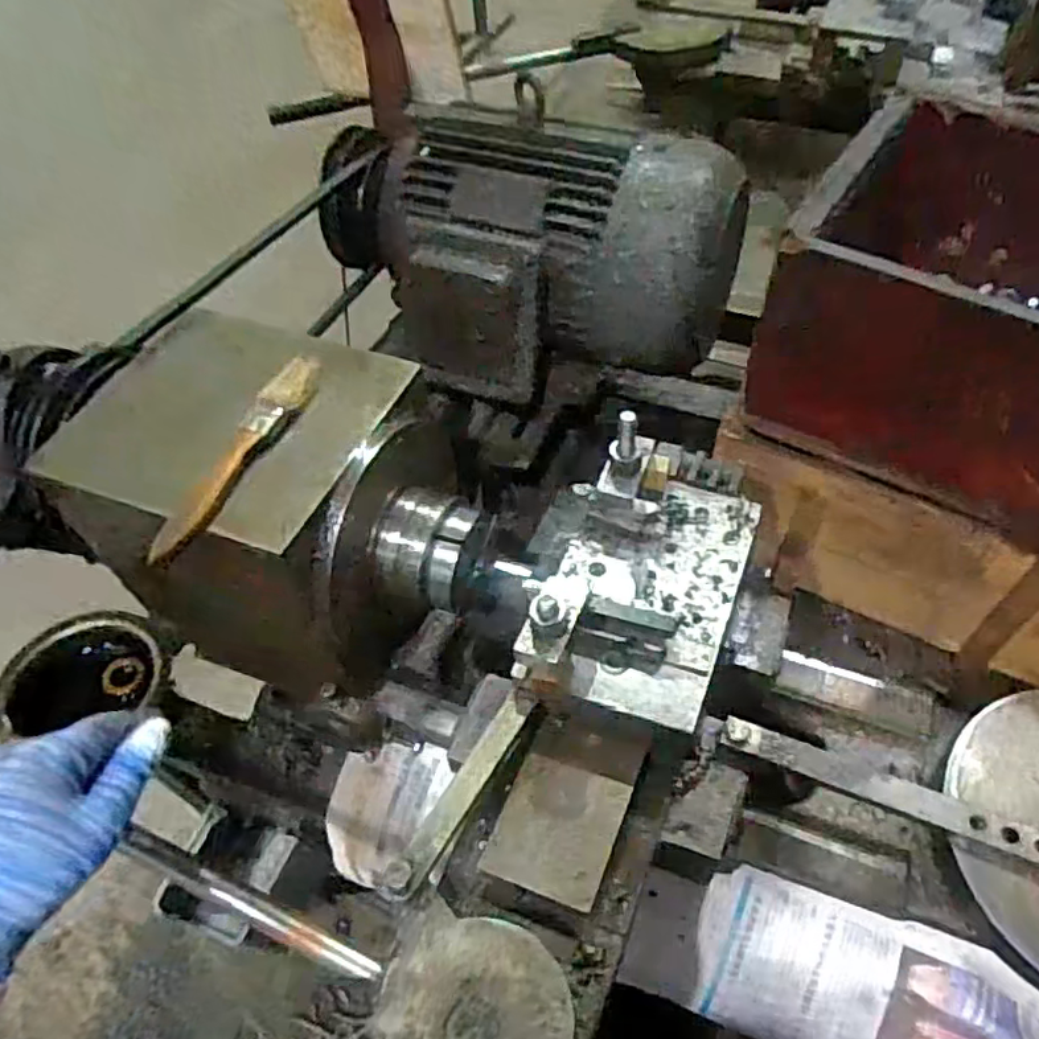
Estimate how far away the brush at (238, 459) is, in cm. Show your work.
Edge pixels: (315, 359), (146, 564)
Physical span parallel to the image plane ≈ 14.6 cm
Span in pixels = √((315 - 146)² + (564 - 359)²) = 266 px
Focal length ≈ 770 px
Distance = focal length · physical span / span in pixels = 770 · 14.6 / 266 = 42.3 cm
